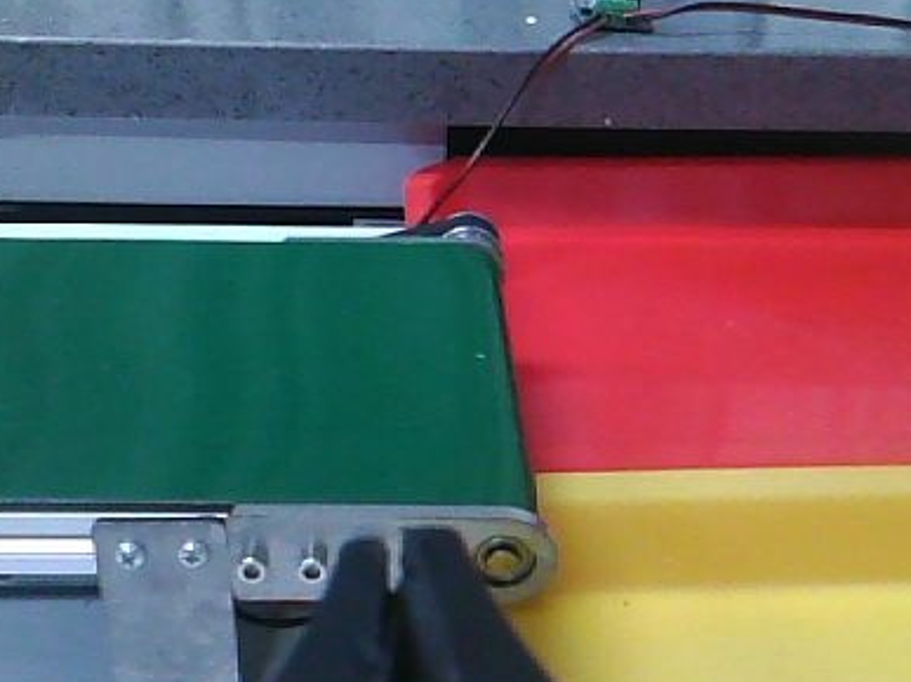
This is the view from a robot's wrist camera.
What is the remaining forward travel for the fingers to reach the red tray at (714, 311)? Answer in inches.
15.3 inches.
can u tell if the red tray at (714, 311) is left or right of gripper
Right.
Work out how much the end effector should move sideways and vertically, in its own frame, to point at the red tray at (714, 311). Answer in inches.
Right by 5.5 inches / down by 4.4 inches.
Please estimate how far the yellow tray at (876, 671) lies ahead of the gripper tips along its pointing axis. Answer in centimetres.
17.7 centimetres.
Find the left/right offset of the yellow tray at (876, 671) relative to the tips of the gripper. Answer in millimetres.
Right by 133 millimetres.
